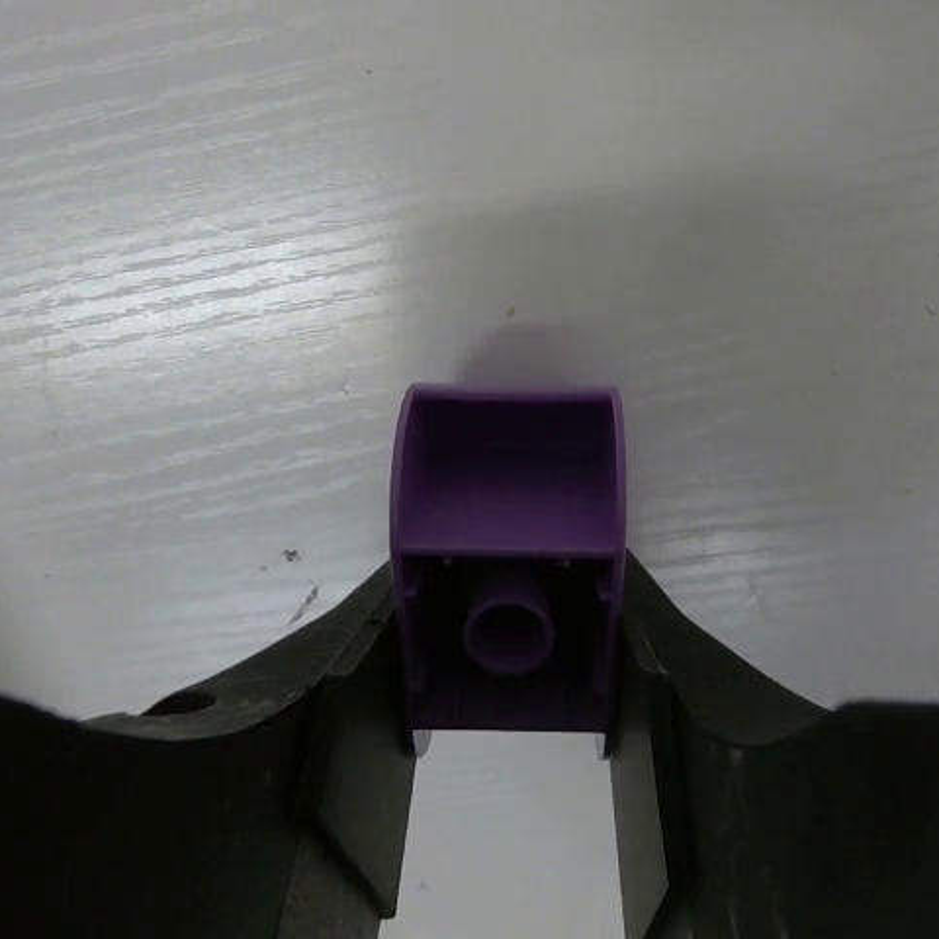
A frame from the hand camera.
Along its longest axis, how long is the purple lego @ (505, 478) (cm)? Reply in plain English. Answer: The true length of the purple lego @ (505, 478), not its pixel size, is 5.2 cm.
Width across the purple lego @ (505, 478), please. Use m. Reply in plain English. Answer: The width across the purple lego @ (505, 478) works out to 0.032 m.
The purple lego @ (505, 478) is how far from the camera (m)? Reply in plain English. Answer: Along the camera's viewing axis, the purple lego @ (505, 478) is 0.115 m out.
